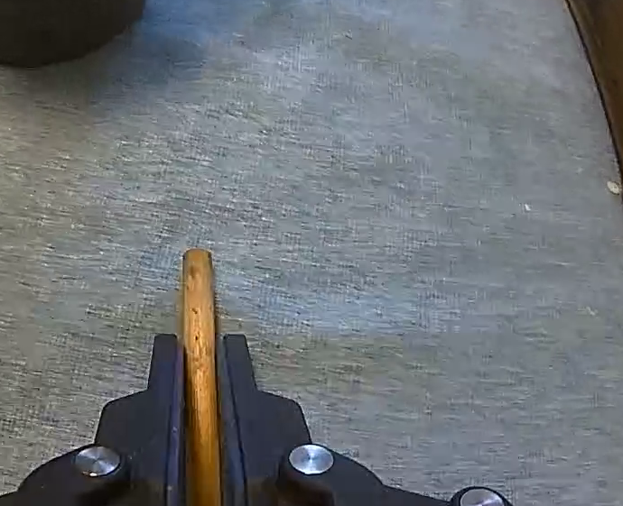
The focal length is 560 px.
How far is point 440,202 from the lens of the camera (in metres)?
0.16

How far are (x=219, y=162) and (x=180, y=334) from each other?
51mm

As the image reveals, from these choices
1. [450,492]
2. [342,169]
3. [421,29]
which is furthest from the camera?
[421,29]

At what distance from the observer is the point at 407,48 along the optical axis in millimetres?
185

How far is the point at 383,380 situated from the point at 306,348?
0.02 meters

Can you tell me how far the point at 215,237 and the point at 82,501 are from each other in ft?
0.28

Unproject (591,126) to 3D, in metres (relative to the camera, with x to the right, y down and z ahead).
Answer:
(0.109, -0.044, 0.188)

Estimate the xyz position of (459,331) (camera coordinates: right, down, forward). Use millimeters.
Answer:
(40, 21, 144)

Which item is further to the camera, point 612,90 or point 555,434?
point 612,90

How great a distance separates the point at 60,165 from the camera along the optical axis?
0.466 feet

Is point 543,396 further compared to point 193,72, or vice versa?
point 193,72

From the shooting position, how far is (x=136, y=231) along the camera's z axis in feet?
0.45

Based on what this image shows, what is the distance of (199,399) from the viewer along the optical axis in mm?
107

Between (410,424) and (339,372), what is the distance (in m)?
0.02

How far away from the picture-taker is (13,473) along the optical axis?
4.22 inches

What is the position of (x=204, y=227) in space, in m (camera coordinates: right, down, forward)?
(-0.028, -0.007, 0.142)

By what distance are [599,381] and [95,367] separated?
0.454ft

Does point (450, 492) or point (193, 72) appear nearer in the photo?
point (450, 492)

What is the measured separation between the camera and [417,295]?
146mm

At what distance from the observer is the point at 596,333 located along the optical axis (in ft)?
0.50

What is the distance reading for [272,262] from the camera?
14.2 cm

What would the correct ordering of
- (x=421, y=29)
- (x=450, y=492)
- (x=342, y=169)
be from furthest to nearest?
1. (x=421, y=29)
2. (x=342, y=169)
3. (x=450, y=492)

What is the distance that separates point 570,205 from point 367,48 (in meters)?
0.09
